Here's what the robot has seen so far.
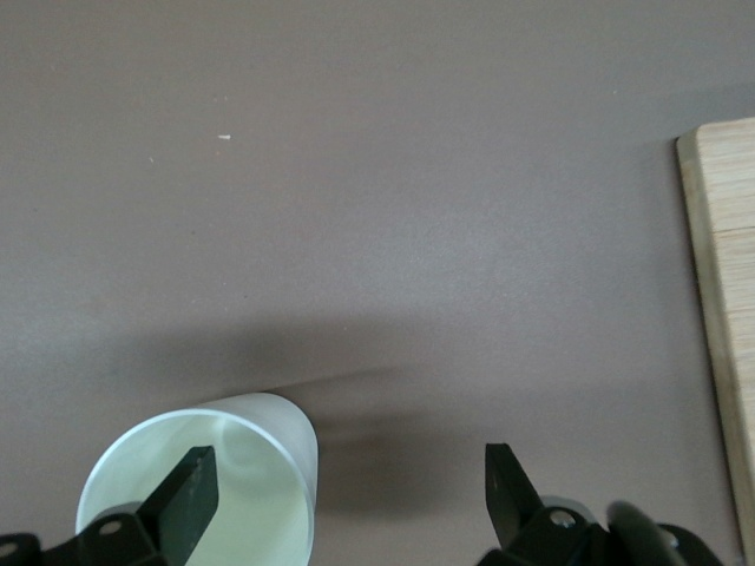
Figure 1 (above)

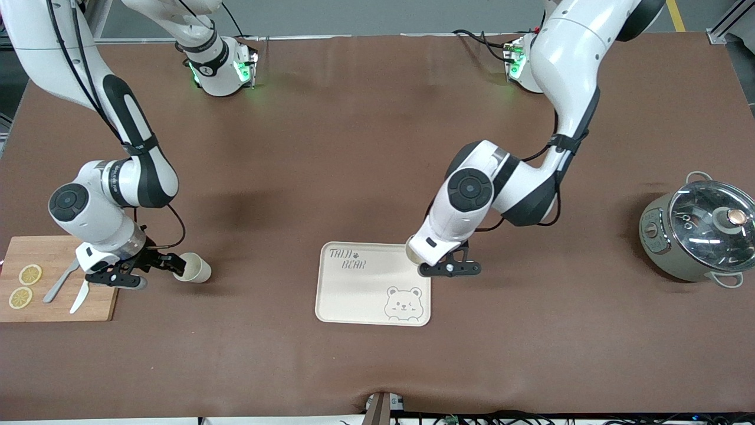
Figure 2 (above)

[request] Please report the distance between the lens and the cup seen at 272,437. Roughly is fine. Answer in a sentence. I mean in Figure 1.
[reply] It's 0.15 m away.
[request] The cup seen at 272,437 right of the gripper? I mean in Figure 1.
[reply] No
